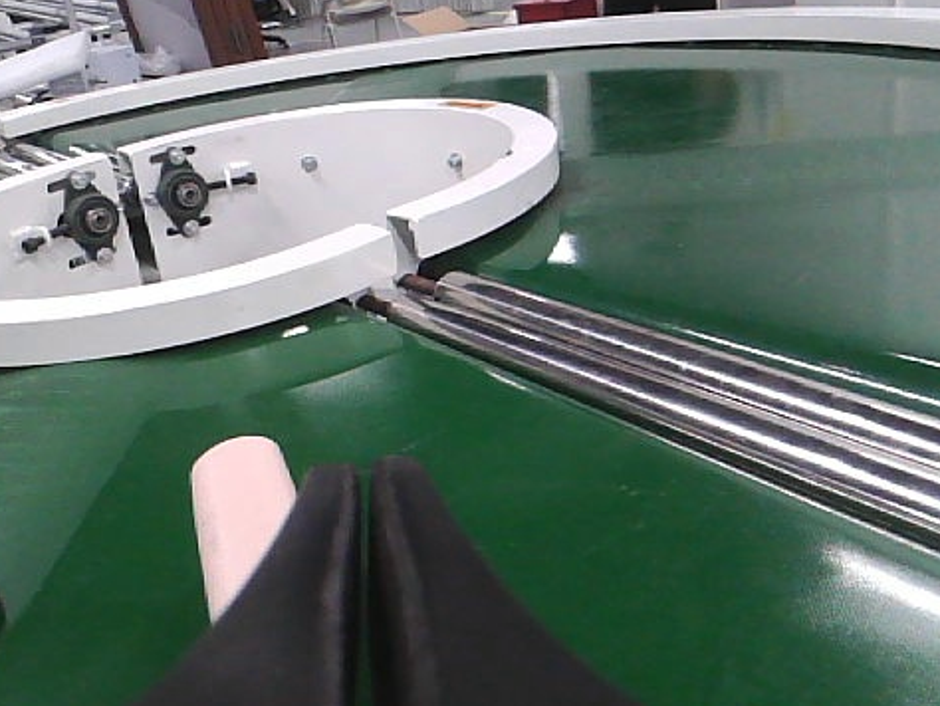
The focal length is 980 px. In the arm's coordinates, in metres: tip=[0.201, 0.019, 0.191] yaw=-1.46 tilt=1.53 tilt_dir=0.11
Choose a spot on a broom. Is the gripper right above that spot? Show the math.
Broom: pixel (238, 510)
Where the gripper would land: below the image
Offset right in the image ≈ -0.055 m
Offset up in the image ≈ 0.193 m
Image right, in the arm's axes = (cos(yaw), sin(yaw)) = (cos(-1.46), sin(-1.46)) = (0.111, -0.994)
Image up, in the arm's axes = (-sin(yaw), cos(yaw)) = (0.994, 0.111)
Move = offset right × image right + offset up × image up = -0.055 × (0.111, -0.994) + 0.193 × (0.994, 0.111) = (0.186, 0.076) m
Target = tip + move = (0.201, 0.019) + (0.186, 0.076) = (0.387, 0.095) m
Length of the move = √(0.186² + 0.076²) = 0.201 m
Lined up (within 0.02 m)? 0.201 ≥ 0.02, so no
